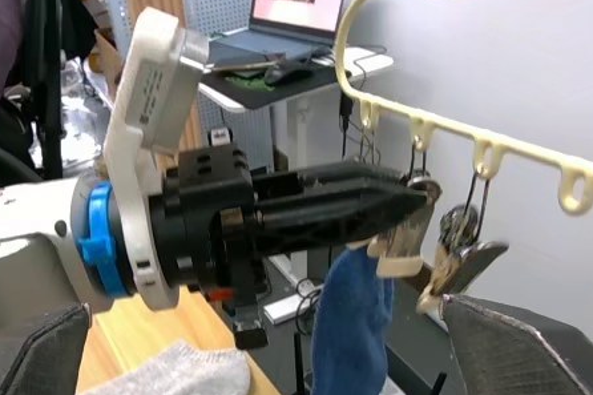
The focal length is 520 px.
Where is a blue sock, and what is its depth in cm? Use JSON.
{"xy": [356, 301], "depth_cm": 28.6}
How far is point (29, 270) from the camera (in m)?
0.214
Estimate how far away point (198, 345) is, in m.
0.469
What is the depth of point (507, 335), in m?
0.085
